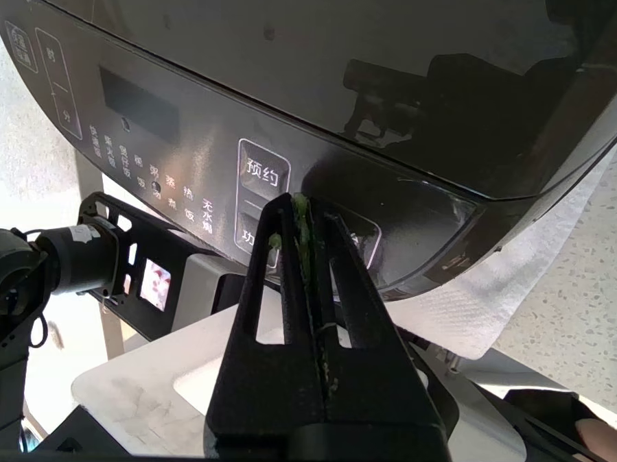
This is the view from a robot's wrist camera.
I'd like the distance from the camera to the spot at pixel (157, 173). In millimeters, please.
184 mm or so.
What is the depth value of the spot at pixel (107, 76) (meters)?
Depth: 0.170 m.
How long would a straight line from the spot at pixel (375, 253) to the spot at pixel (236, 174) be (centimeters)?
Best guess: 5.7 cm.
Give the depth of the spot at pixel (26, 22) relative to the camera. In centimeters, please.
The spot at pixel (26, 22) sits about 17.9 cm away.
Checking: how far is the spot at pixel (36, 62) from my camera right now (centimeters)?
Depth: 19.2 cm.
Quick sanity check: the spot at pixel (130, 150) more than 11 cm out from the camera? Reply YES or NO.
YES
